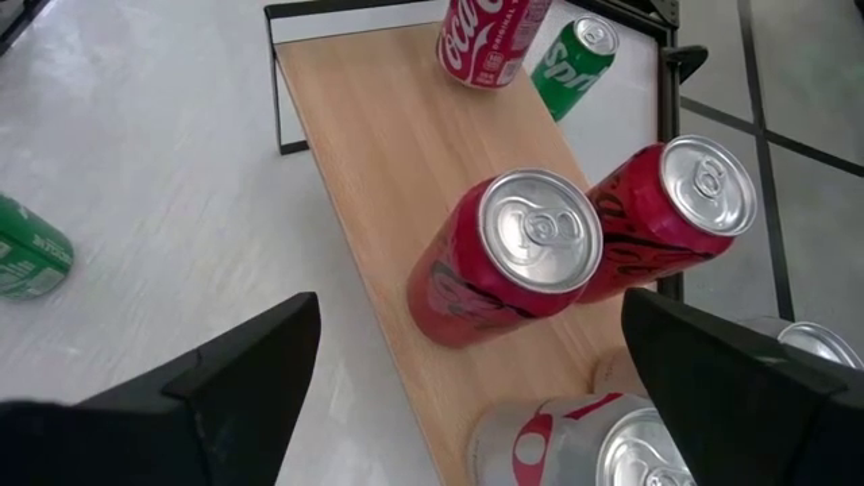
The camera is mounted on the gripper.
[request] sideways + vertical offset from gripper axis to the green can at <574, 65>
Give it in mm.
[reply] 141 millimetres to the right, 68 millimetres up
[request] Which gripper-frame move puts the fingers right at the red Coca-Cola can at <672, 203>? Give it in mm.
[reply] 102 millimetres to the right, 1 millimetre up, 101 millimetres forward
[request] remaining end effector advance to the green can at <574, 65>? Give it in mm.
[reply] 403 millimetres
